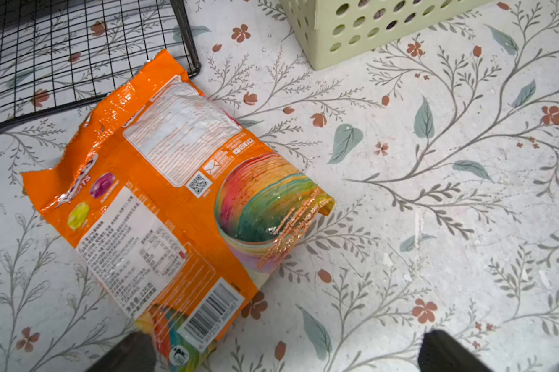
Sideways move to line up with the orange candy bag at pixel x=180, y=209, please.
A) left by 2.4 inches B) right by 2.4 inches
A
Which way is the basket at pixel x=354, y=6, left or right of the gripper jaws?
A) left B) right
B
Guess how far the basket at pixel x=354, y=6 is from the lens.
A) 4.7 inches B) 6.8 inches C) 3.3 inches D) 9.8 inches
B
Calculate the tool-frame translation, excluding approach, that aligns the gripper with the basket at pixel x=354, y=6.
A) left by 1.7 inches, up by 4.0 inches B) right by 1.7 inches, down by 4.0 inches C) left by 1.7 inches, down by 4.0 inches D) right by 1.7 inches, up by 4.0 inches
D
